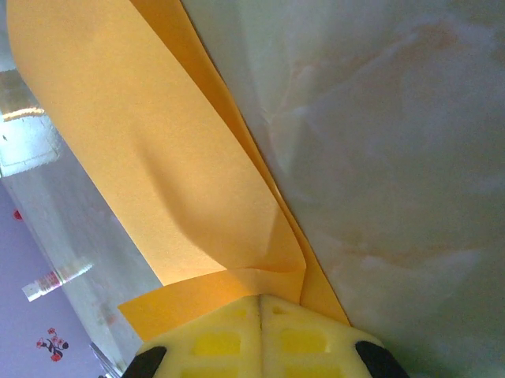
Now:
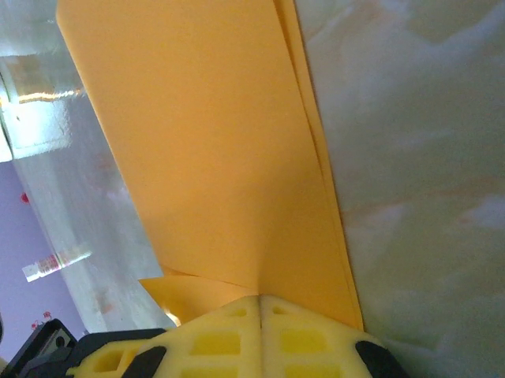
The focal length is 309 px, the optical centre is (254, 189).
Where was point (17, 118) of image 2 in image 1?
[4, 137]
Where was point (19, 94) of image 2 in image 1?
[3, 112]
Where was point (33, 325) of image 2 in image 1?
[38, 343]
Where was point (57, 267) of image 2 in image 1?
[58, 283]
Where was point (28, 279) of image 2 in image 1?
[30, 298]
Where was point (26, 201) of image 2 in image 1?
[19, 218]
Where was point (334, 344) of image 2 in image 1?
on the gripper
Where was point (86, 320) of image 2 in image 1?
[92, 334]
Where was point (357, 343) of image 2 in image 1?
on the gripper
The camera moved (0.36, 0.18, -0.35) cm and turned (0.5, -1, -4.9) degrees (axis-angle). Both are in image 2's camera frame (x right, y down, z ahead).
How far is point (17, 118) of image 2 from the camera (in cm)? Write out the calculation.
Same point in image 1: (4, 137)
Lens distortion: small
With the camera's turn undone = (4, 137) rotated by (-0.5, 1, 4.9) degrees = (18, 120)
Parallax in y = 120 - 118 = 2 px, too small to triangulate
Estimated depth ≈ 33.0 cm
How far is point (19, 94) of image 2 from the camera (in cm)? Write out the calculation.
Same point in image 1: (3, 112)
Lens distortion: small
With the camera's turn undone = (3, 112) rotated by (-0.5, 1, 4.9) degrees = (20, 95)
Parallax in x = 20 - 19 = 1 px, too small to triangulate
Estimated depth ≈ 27.8 cm
